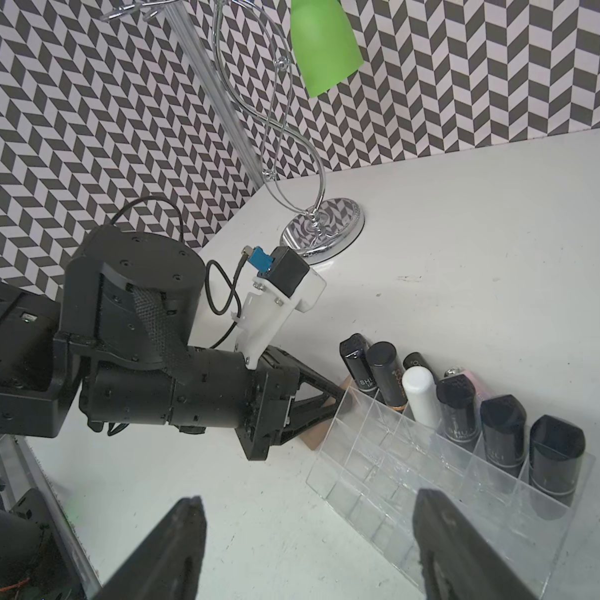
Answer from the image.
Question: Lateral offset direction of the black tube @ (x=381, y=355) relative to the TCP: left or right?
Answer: Right, that's it.

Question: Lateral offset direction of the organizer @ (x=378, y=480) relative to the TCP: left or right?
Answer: Right, that's it.

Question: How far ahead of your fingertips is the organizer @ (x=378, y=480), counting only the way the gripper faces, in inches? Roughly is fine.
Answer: About 5 inches along the axis.

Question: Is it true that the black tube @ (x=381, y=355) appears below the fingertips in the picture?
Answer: No.

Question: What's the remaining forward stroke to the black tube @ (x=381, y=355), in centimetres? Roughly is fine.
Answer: Estimated 13 centimetres.

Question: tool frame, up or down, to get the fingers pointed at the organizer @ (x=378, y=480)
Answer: The gripper should go down.

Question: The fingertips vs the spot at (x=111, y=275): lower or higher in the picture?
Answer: The fingertips are lower in the picture.

